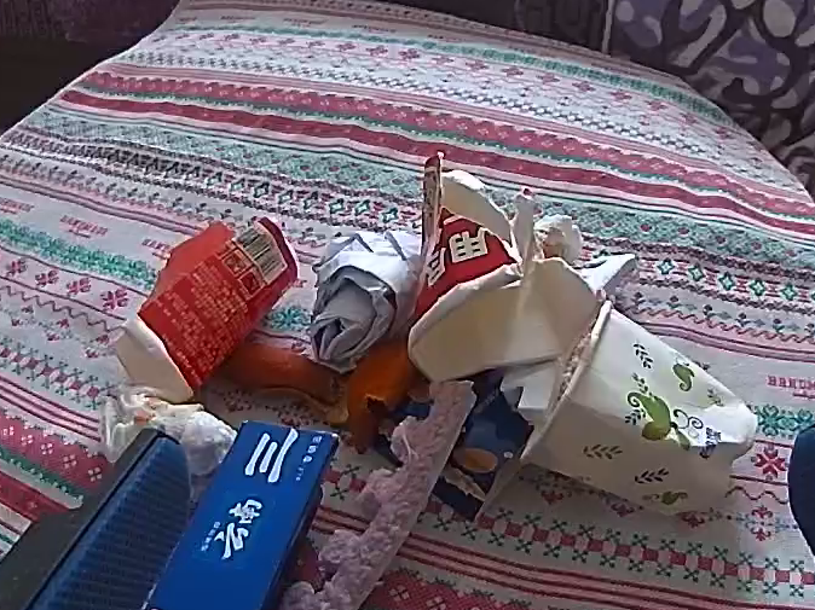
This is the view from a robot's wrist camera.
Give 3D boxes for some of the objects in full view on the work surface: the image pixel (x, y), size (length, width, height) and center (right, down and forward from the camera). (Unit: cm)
- white paper cup: [630, 416], [7.6, 6.6, 5.4], [9.5, 5.4, 28.2] cm

